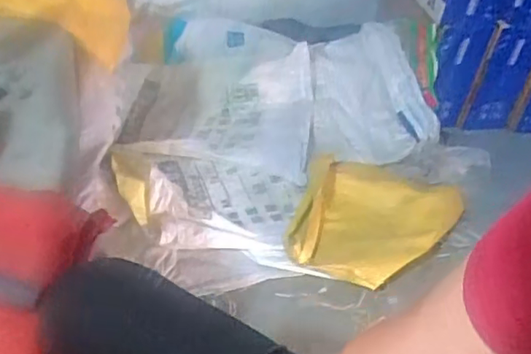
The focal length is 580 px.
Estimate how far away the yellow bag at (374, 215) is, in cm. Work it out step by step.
Edge pixels: (308, 175), (462, 216)
True size ~ 34.5 cm
Size in the image = sqrt((462 - 308)**2 + (216 - 175)**2) = 159 px
Distance = focal length * true size / size in the image = 580 * 34.5 / 159 = 125.8 cm
